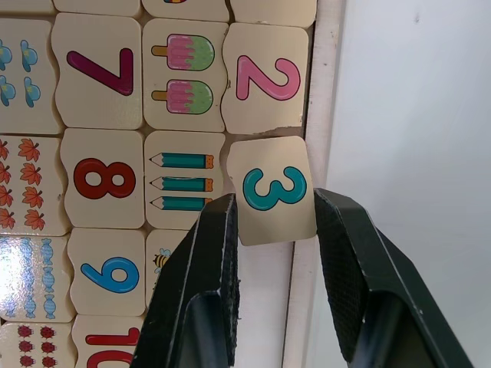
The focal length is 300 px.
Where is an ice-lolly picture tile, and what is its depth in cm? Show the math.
Position in the image: (96, 47)
Endpoints: (95, 15), (98, 127)
Size in the image = sqrt((98 - 95)^2 + (127 - 15)^2) = 112 px
Physical size: about 3.5 cm
Depth = focal length * physical size / size in the image = 300 * 3.5 / 112 = 9.4 cm
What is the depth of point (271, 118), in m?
0.10
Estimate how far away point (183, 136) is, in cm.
10.1
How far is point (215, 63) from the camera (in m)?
0.10
